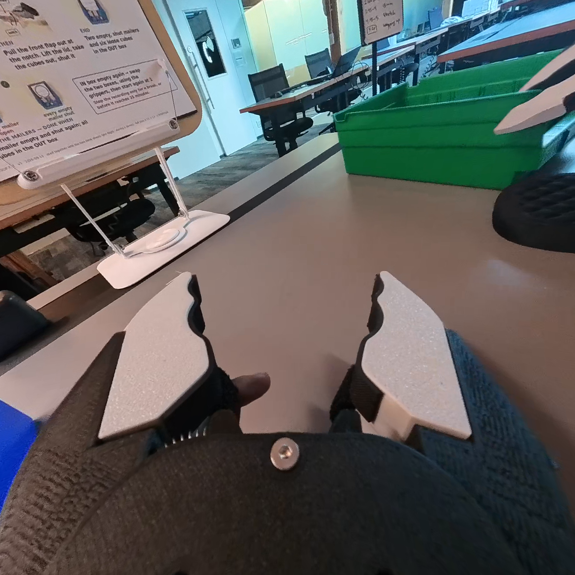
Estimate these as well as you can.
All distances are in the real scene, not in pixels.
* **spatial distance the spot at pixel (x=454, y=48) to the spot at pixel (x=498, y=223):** 176.9 centimeters
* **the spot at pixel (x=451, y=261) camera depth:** 23.4 centimeters
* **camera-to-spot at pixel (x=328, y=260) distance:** 28.5 centimeters
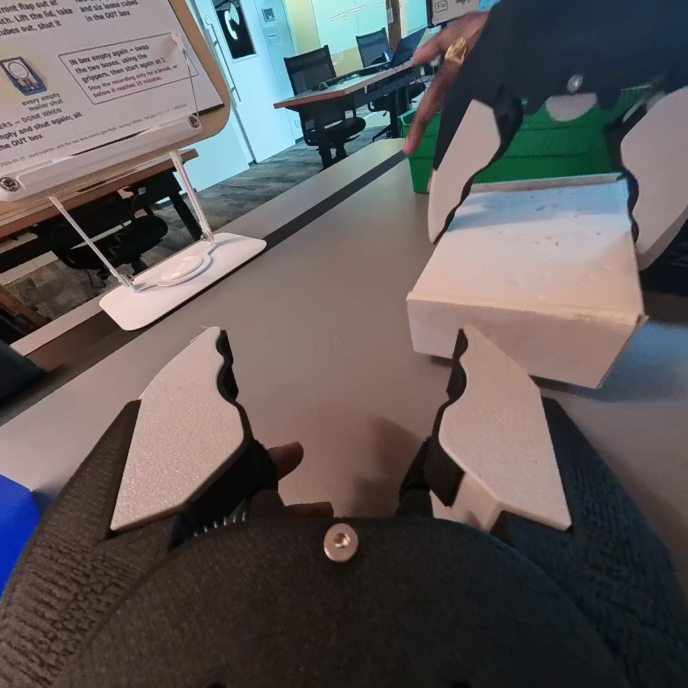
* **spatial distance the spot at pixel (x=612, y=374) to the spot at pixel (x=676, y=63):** 15.0 centimeters
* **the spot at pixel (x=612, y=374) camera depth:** 17.9 centimeters
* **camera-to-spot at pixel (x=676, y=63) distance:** 11.6 centimeters
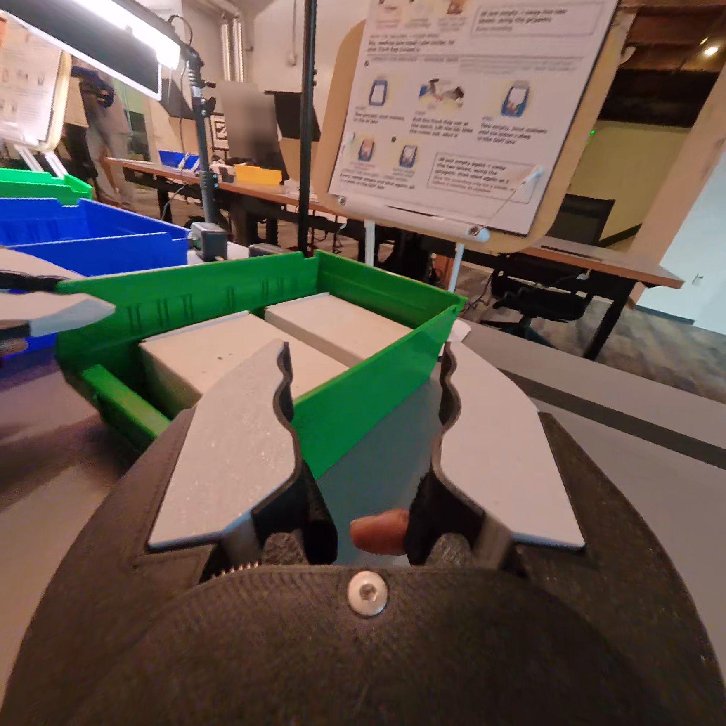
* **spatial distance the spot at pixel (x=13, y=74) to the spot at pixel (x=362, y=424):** 131.1 centimeters
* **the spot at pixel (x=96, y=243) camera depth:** 33.5 centimeters
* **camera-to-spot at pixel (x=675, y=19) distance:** 425.9 centimeters
